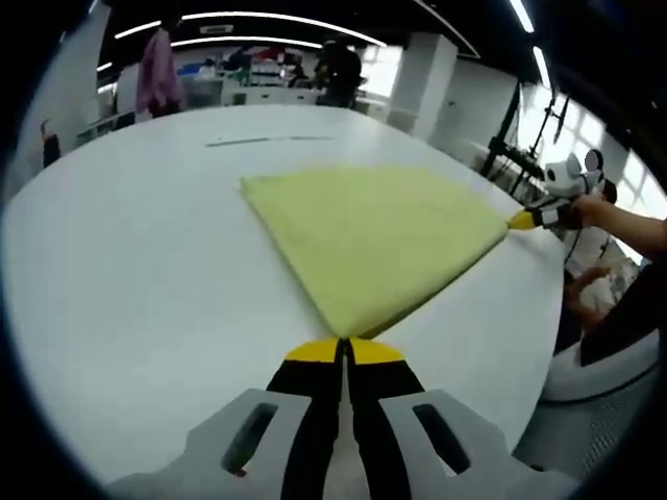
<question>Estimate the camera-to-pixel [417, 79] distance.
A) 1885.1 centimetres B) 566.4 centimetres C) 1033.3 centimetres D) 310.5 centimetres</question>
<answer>D</answer>
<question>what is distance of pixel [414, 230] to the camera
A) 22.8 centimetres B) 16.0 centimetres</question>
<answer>A</answer>
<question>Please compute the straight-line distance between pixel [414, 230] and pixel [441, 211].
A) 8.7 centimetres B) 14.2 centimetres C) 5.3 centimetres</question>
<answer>A</answer>
